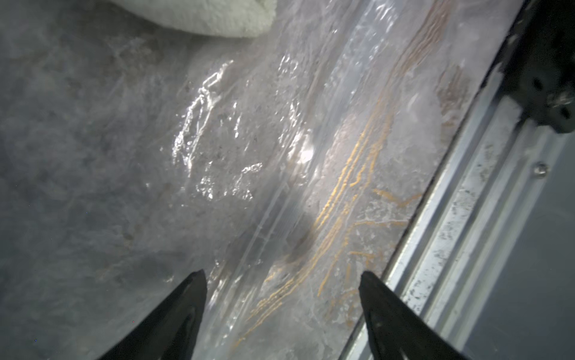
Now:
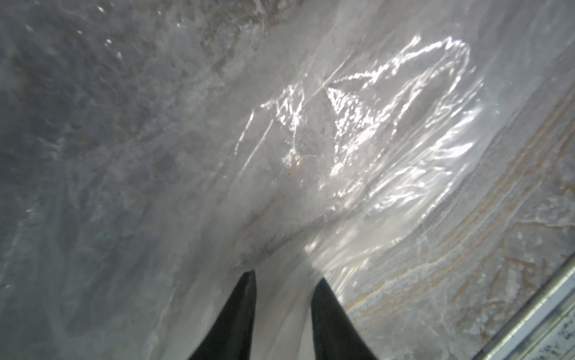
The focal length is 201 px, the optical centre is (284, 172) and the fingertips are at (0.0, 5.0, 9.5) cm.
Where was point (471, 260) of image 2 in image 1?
[326, 257]
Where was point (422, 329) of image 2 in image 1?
[297, 326]
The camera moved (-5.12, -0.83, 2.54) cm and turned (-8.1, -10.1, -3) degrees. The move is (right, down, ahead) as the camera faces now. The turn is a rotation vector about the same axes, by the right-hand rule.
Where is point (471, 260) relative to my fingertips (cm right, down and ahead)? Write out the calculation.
Match in image 1: (326, 257)
Lens distortion: small
Without the rotation = (326, 257) rotated by (8.1, 10.1, 3) degrees = (358, 231)
Disparity in x = 358 - 471 = -113 px
Pixels from centre = 358 - 284 = 74 px
Depth = (focal length × move right - pixels from centre × move ahead) / disparity = (201 × (-5.12) - 74 × 2.54) / (-113) = (-1029.12 - 187.96) / (-113) = -1217.08 / (-113) = 10.8 cm
Right of the camera ≈ 10.1 cm
Down from the camera ≈ 4.4 cm
Offset = (right, down, depth) - fingertips = (10.1, 4.4, 10.8) - (0.0, 5.0, 9.5) = (10.1, -0.6, 1.3) cm
Between the fingers? no
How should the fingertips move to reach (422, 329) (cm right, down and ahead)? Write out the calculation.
Match in image 1: (297, 326)
Lens distortion: small
Without the rotation = (297, 326) rotated by (8.1, 10.1, 3) degrees = (324, 289)
Disparity in x = 324 - 422 = -98 px
Pixels from centre = 324 - 284 = 40 px
Depth = (focal length × move right - pixels from centre × move ahead) / disparity = (201 × (-5.12) - 40 × 2.54) / (-98) = (-1029.12 - 101.6) / (-98) = -1130.72 / (-98) = 11.5 cm
Right of the camera ≈ 7.9 cm
Down from the camera ≈ 8.4 cm
Offset = (right, down, depth) - fingertips = (7.9, 8.4, 11.5) - (0.0, 5.0, 9.5) = (7.9, 3.4, 2.0) cm
Between the fingers? no
